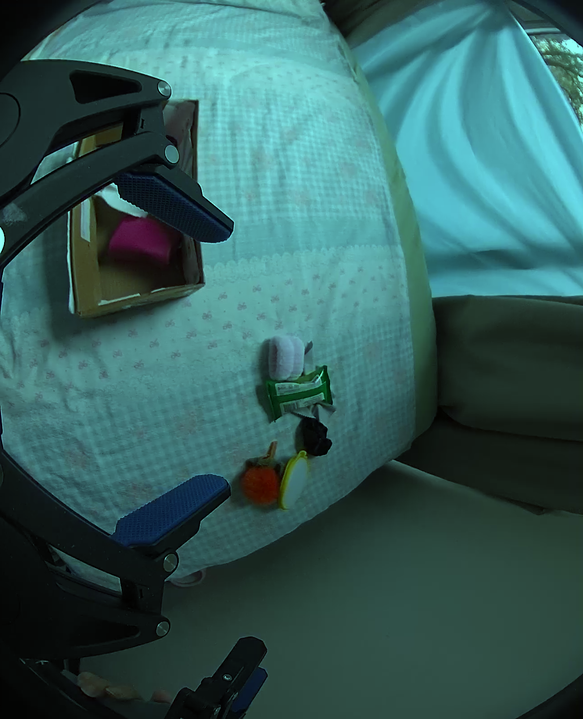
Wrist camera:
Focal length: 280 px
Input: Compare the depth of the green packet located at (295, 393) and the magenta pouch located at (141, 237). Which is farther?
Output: The green packet is further.
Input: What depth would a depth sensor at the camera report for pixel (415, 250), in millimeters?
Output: Close to 664 millimetres.
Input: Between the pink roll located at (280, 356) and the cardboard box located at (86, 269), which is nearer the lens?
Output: The cardboard box is in front.
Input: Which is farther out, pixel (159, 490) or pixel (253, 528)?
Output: Pixel (253, 528) is deeper.
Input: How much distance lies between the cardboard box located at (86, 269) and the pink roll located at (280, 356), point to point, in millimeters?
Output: 321 millimetres
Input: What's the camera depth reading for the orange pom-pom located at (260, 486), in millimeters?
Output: Estimated at 418 millimetres.
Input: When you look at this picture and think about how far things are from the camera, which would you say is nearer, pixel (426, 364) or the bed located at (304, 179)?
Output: The bed located at (304, 179).
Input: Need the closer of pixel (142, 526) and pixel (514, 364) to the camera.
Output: Pixel (142, 526) is nearer the lens.
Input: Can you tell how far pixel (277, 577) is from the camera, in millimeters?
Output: Somewhere near 531 millimetres.
